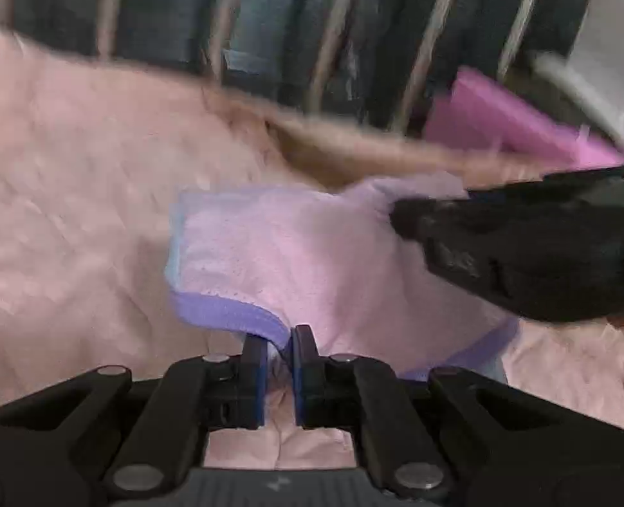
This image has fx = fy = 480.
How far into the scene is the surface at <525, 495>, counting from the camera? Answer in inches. Close to 2.1 inches.
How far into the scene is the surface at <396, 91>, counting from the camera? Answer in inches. Close to 25.3 inches.
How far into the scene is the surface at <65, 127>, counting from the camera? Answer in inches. Close to 16.7 inches.
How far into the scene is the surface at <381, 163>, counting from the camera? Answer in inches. Close to 17.7 inches.
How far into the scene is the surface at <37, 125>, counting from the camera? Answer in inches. Close to 16.3 inches.
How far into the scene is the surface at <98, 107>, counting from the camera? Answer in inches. Close to 18.4 inches.
